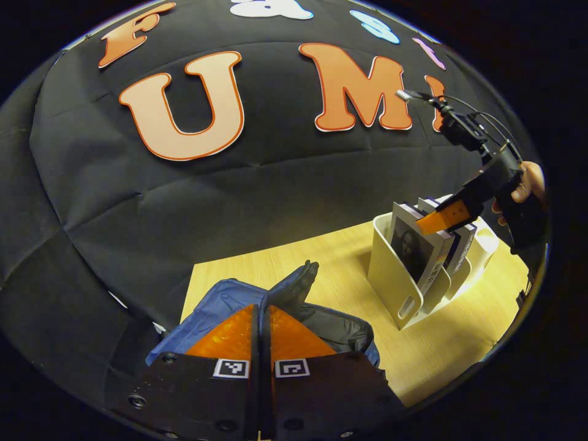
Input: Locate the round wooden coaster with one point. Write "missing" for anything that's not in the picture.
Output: missing
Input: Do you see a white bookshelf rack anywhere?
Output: Yes
